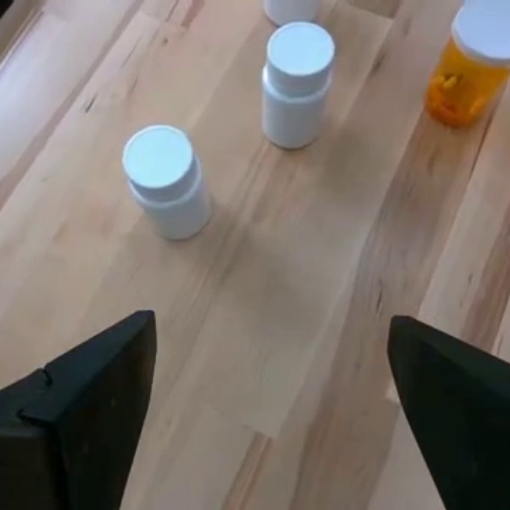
[request] Camera's view: is rightward or leftward the way to push the white bottle at (296, 77) so it ends up touching the pill bottle at (497, 26)?
[reply] rightward
[request] For a person standing opposite the camera and facing it, which side of the pill bottle at (497, 26) is the white bottle at (296, 77) on from their point of view, right or left?
[reply] right
